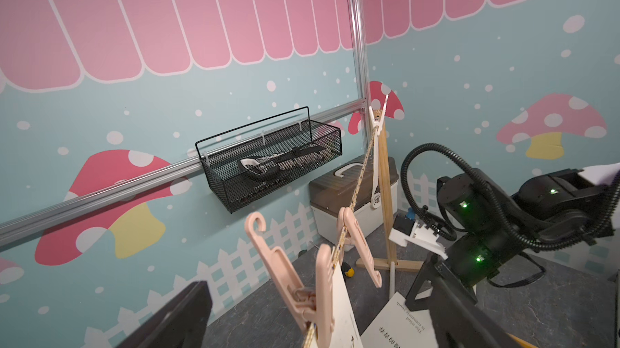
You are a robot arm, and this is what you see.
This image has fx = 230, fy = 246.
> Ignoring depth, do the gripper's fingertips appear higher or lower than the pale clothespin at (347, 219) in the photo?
lower
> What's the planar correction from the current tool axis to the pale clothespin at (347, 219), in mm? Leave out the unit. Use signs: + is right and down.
[24, 33]
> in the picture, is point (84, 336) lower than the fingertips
yes
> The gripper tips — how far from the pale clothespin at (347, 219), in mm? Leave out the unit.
95
